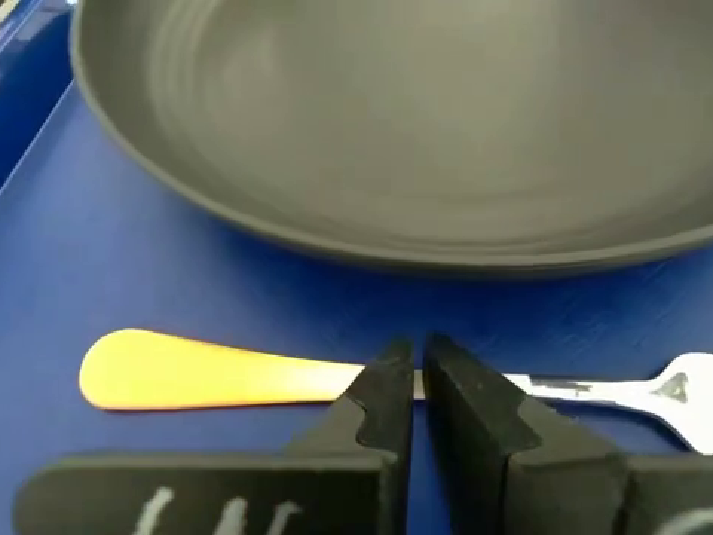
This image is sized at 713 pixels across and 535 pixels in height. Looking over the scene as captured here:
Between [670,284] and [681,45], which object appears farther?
[681,45]

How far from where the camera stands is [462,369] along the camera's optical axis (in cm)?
8.3

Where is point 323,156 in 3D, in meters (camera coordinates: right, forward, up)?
(-0.010, 0.150, 0.035)

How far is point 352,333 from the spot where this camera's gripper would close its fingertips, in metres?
0.020

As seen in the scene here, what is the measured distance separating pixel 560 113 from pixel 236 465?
14.9 centimetres

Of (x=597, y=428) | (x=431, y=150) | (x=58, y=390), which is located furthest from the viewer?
(x=431, y=150)

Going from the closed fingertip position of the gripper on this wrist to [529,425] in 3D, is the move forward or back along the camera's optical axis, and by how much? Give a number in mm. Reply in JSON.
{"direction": "back", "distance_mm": 46}

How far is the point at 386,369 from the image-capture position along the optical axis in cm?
8.3

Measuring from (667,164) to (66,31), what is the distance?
8.73 inches

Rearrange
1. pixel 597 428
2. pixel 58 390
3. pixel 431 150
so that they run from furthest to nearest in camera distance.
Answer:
pixel 431 150 → pixel 58 390 → pixel 597 428

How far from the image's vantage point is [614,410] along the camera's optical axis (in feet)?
0.345

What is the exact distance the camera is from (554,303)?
0.120 m

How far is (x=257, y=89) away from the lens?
169mm

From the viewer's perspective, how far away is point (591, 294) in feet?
0.392

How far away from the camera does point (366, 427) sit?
0.063 m

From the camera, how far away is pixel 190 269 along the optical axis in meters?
0.138

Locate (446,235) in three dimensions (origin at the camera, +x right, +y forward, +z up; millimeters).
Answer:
(24, 128, 9)

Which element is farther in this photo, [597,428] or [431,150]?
[431,150]

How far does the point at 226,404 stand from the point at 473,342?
61 millimetres

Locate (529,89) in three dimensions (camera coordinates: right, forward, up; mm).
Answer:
(57, 154, 58)

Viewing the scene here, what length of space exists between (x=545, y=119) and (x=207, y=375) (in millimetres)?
123

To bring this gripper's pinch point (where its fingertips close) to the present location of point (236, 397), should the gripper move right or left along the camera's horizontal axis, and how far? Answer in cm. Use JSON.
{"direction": "left", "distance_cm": 4.2}

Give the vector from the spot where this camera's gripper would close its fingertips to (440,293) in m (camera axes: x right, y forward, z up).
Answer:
(0.008, 0.016, 0.012)

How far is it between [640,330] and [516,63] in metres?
0.098

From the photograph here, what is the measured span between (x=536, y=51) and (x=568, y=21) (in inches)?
0.77

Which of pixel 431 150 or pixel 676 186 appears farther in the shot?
pixel 431 150

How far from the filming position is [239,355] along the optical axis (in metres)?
0.118
